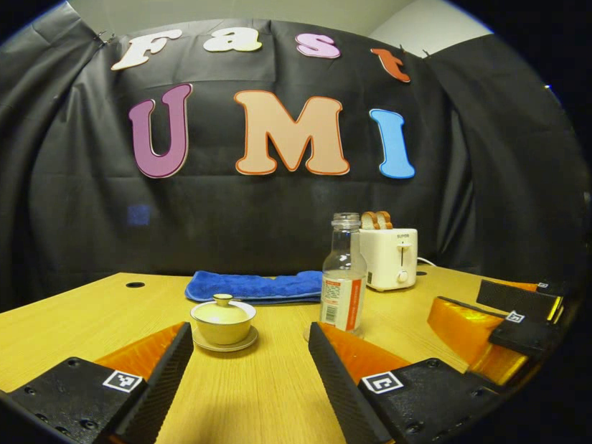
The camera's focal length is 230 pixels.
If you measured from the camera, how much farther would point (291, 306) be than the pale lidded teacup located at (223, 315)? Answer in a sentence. Point (291, 306) is farther by 18.2 centimeters.
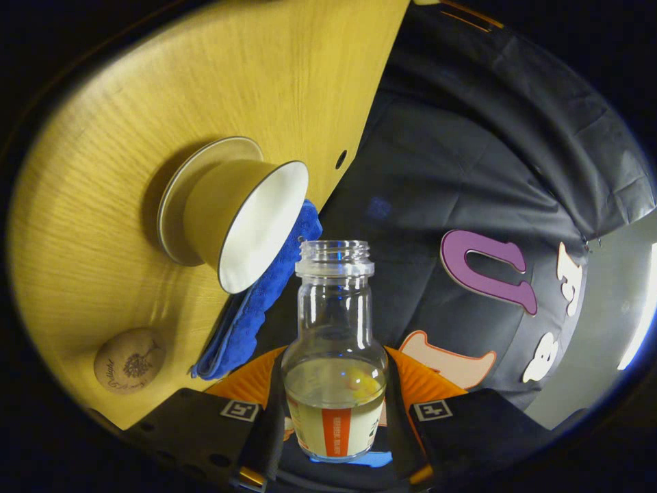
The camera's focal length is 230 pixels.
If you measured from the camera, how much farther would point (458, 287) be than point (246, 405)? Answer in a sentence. Point (458, 287) is farther by 44.3 centimeters.
